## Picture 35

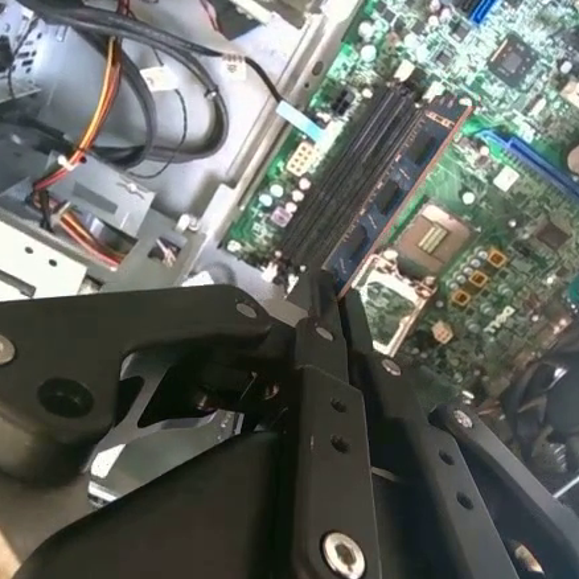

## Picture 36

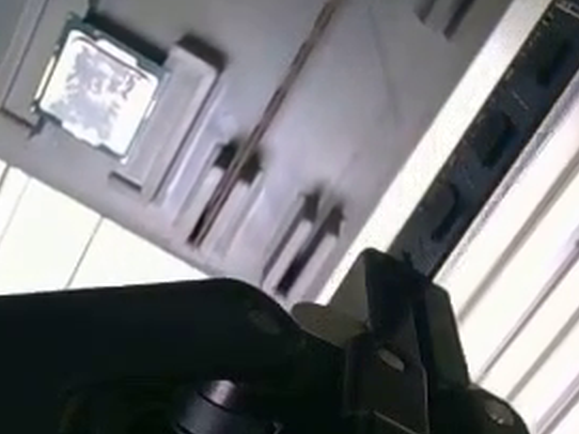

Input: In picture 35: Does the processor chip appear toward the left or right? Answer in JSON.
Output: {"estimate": "right"}
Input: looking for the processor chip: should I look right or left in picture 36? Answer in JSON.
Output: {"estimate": "left"}
